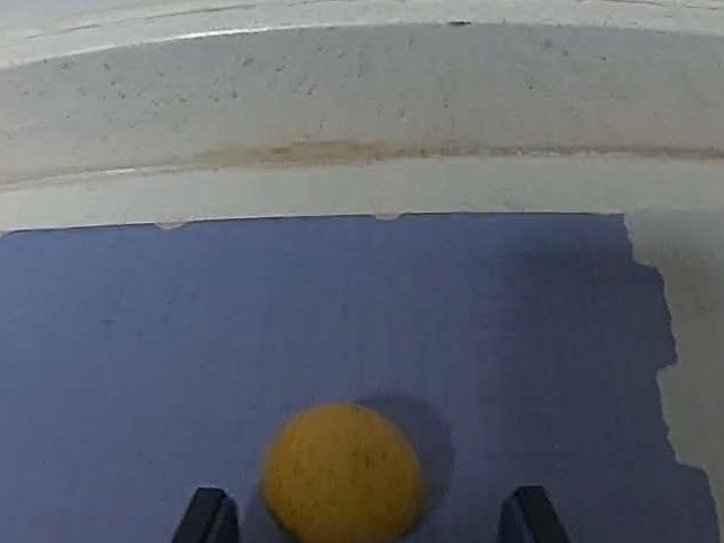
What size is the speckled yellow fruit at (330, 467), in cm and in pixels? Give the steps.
Real span ≈ 2.8 cm
Edge pixels: (286, 423), (400, 537)
Span in pixels = sqrt((400 - 286)^2 + (537 - 423)^2) = 161 px
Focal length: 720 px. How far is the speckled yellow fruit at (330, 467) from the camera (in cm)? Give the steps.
Distance from the camera = focal length * real span / span in pixels = 720 * 2.8 / 161 = 12.5 cm
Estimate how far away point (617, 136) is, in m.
0.195
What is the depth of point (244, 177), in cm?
19.5
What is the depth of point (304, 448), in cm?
12.0
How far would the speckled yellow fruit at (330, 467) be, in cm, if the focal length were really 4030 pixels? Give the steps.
Distance from the camera = focal length * real span / span in pixels = 4030 * 2.8 / 161 = 70.1 cm
